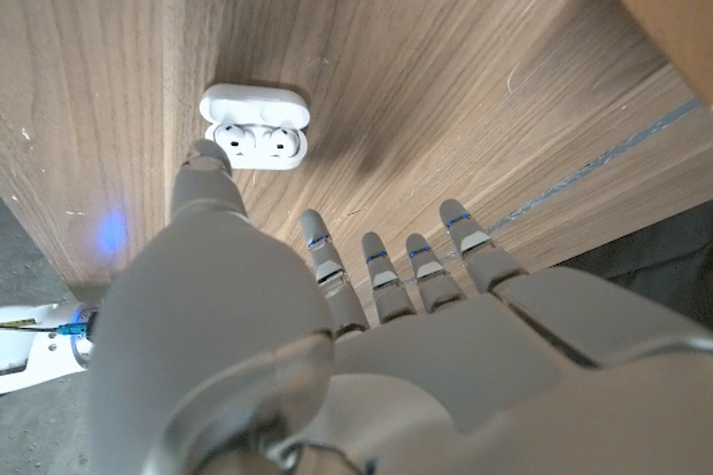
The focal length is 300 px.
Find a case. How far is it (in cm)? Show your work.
Location: (255, 126)
Edges: (210, 125), (303, 129)
Apparent span = √((303 − 210)² + (129 − 125)²) = 93 px
Actual span ≈ 5.4 cm
Depth = focal length × actual span / apparent span = 300 × 5.4 / 93 = 17.4 cm
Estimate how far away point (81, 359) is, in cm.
37.7
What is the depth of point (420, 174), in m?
0.264
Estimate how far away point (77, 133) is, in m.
0.183
